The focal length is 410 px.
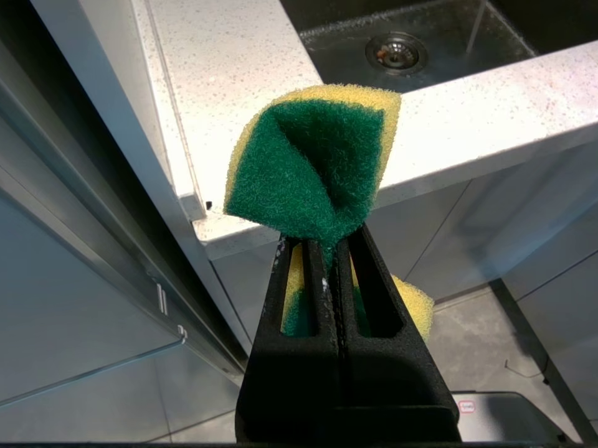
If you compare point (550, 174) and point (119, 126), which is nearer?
point (119, 126)

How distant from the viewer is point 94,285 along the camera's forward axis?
286mm

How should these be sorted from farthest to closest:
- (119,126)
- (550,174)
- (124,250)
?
1. (550,174)
2. (124,250)
3. (119,126)

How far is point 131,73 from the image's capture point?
10.13 inches

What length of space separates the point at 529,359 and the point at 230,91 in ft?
3.395

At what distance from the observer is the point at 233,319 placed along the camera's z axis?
0.577 meters

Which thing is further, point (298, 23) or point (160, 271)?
point (298, 23)

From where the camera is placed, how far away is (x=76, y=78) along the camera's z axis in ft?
0.728

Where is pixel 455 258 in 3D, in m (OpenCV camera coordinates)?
(0.285, 0.063, 0.747)

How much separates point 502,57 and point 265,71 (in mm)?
561

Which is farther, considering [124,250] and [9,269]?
[124,250]

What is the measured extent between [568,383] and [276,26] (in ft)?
3.586

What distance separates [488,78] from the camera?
43.7 cm

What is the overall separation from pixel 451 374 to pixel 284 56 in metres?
0.905

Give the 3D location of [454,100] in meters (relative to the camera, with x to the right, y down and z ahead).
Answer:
(0.160, -0.128, 0.421)

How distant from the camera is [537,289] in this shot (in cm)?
101.1

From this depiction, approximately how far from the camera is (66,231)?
0.236m

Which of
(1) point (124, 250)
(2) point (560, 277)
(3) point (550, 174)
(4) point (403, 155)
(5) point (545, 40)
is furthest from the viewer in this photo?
(2) point (560, 277)

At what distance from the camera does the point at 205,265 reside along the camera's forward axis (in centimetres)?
39.4

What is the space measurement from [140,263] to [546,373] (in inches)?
43.11

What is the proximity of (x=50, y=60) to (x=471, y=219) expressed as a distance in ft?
1.795

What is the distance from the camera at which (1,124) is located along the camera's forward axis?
184mm

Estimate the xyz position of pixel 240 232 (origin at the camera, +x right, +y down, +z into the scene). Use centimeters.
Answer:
(-5.1, 0.7, 34.2)
